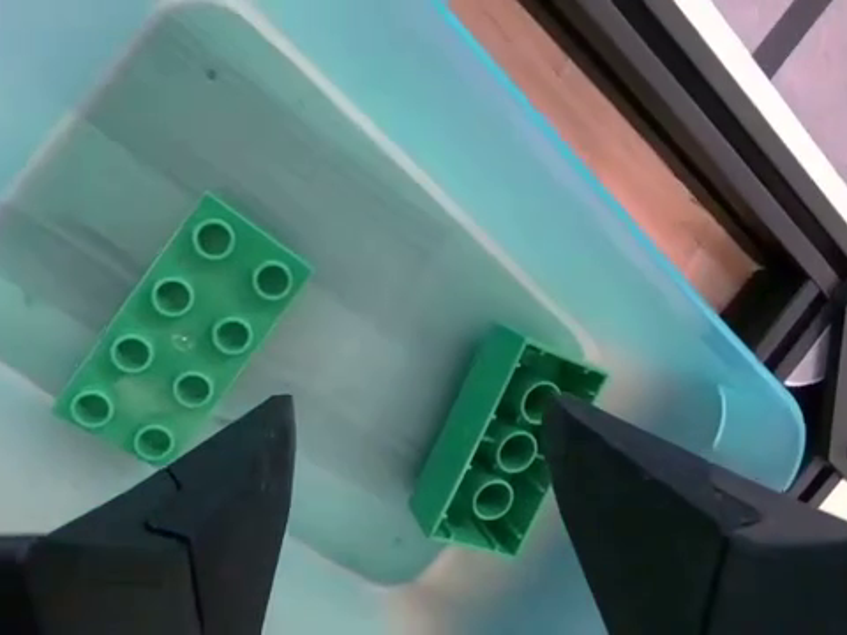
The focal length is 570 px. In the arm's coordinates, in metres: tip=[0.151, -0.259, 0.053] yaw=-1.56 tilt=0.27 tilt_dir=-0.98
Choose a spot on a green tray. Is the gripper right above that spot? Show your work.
Green tray: pixel (9, 124)
Where the gripper would land: (355, 335)
Error right in the image: about -0.086 m
Error up in the image: about 0.058 m
Image right, in the arm's axes = (cos(yaw), sin(yaw)) = (cos(-1.56), sin(-1.56)) = (0.011, -1.000)
Image up, in the arm's axes = (-sin(yaw), cos(yaw)) = (1.000, 0.011)
Move = error right * image right + error up * image up = -0.086 * (0.011, -1.000) + 0.058 * (1.000, 0.011) = (0.057, 0.087) m
Goal = tip + move = (0.151, -0.259) + (0.057, 0.087) = (0.208, -0.172) m
Distance to move = sqrt(0.057^2 + 0.087^2) = 0.104 m
Lined up (within 0.02 m)? 0.104 >= 0.02, so no
